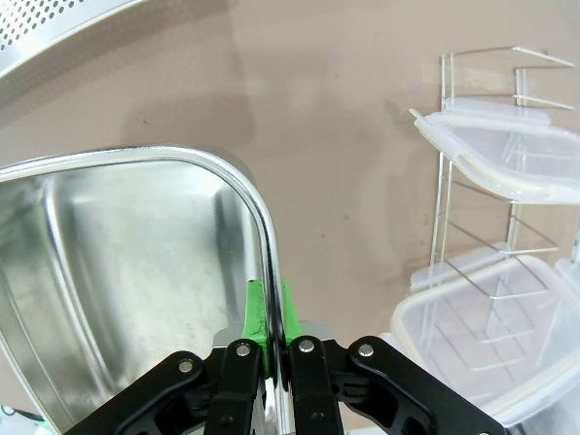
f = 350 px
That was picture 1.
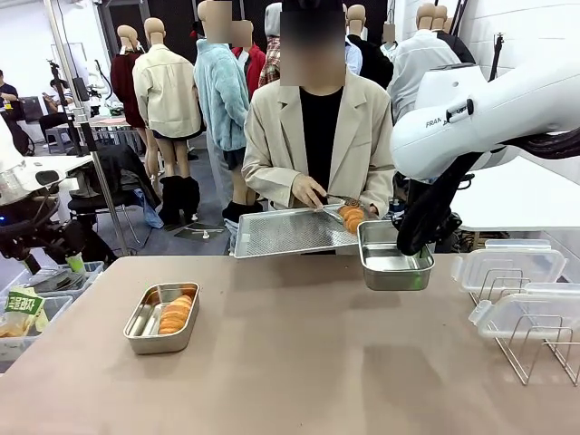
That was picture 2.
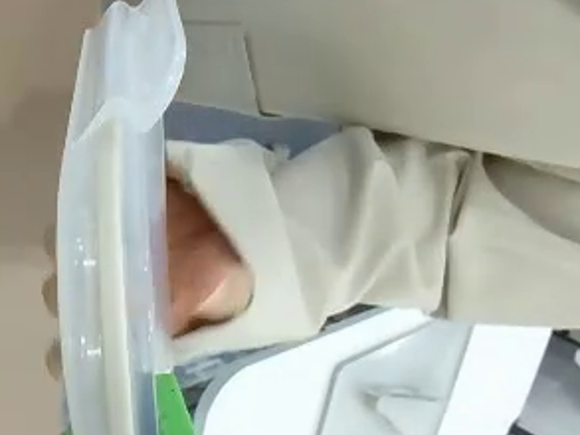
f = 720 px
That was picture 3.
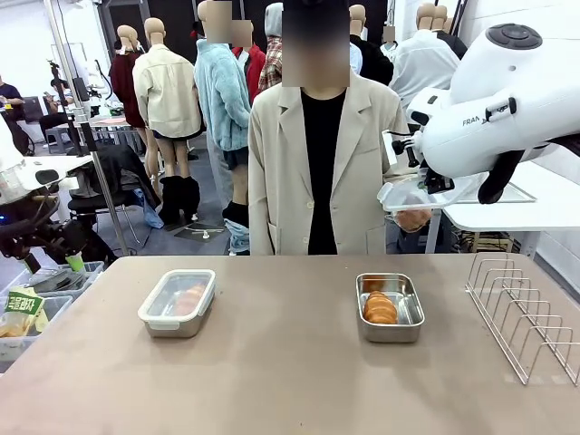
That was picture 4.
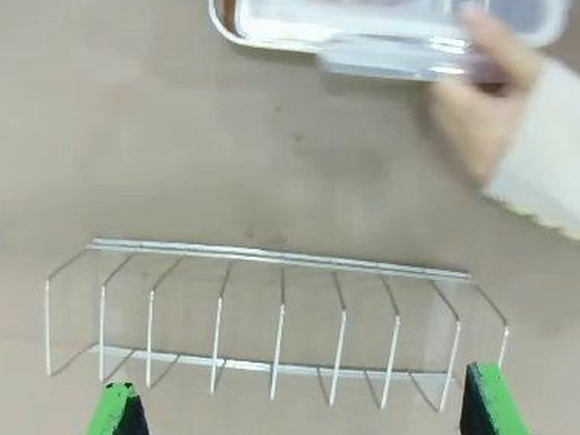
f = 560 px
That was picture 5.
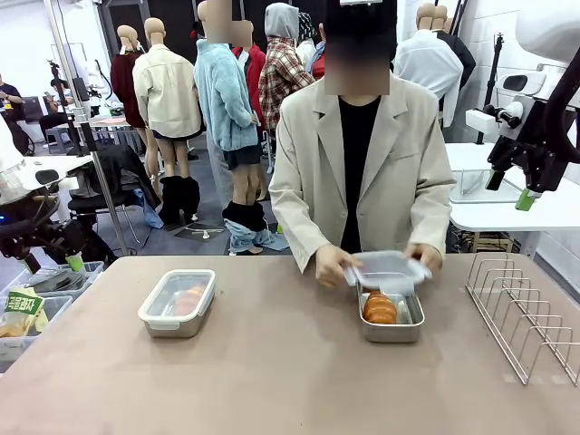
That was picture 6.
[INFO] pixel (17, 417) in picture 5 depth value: 45 centimetres
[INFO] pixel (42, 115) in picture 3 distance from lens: 42 centimetres
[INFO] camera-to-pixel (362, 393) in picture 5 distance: 44 centimetres
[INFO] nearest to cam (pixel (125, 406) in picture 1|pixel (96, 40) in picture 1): pixel (125, 406) in picture 1
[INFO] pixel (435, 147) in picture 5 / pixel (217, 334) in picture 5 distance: 22 centimetres
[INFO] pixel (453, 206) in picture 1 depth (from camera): 32 centimetres
